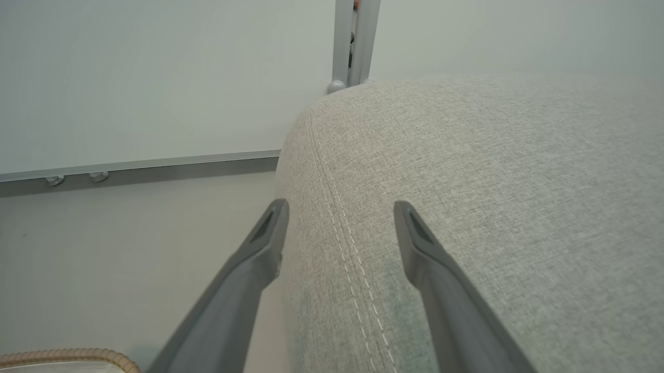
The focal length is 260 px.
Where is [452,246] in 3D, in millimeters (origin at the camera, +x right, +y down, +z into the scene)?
(57, 28, 122)

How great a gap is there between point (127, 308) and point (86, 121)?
37.7cm

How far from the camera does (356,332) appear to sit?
114 mm

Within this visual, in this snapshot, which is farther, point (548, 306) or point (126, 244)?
point (126, 244)

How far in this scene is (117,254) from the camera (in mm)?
493

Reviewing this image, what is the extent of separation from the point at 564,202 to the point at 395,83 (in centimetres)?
18.4

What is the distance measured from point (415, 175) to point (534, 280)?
80mm

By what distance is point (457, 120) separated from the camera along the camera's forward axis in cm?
19.9

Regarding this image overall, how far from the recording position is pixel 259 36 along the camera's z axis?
485 mm

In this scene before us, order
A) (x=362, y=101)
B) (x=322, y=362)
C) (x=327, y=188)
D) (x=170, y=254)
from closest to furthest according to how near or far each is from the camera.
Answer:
(x=322, y=362) → (x=327, y=188) → (x=362, y=101) → (x=170, y=254)

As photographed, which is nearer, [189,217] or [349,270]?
[349,270]

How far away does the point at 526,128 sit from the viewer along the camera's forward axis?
0.19 m

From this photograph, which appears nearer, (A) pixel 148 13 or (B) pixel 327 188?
(B) pixel 327 188

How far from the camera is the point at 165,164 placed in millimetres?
607

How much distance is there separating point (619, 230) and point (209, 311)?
0.18 m

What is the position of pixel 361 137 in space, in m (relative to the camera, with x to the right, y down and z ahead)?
(0.022, -0.037, 0.199)

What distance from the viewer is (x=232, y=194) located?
0.65m

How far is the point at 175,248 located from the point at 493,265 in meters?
0.57

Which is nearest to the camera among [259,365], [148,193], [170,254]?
[259,365]

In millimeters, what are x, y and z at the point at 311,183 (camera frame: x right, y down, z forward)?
(-15, -2, 196)

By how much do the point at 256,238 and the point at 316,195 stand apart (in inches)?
3.91

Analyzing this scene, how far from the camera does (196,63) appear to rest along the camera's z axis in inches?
19.29

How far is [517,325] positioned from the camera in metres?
0.09
